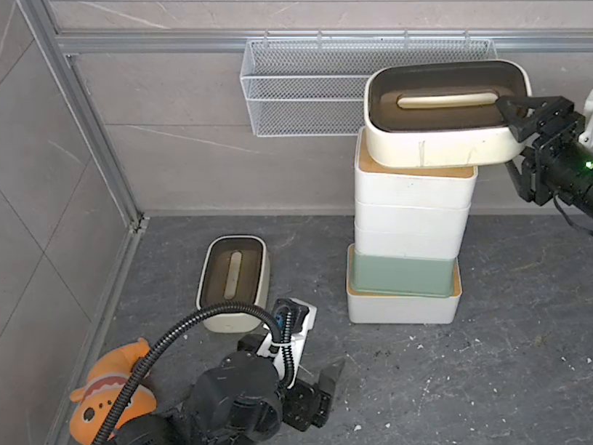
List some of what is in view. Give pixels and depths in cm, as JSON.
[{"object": "bamboo-lid tissue box front", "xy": [434, 231], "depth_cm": 84.0}, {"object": "white box grey-blue lid", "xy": [379, 230], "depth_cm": 84.8}, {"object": "green square tissue box", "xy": [431, 276], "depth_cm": 92.7}, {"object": "large white bamboo-lid tissue box", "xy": [363, 306], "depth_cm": 99.6}]
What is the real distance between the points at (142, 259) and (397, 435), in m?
0.673
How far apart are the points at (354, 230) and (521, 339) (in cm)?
41.0
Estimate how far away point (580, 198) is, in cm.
55.4
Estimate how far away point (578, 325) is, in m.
1.045
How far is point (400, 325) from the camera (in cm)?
104.0
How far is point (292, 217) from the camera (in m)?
1.236
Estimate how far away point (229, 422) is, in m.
0.475
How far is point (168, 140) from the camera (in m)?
1.107
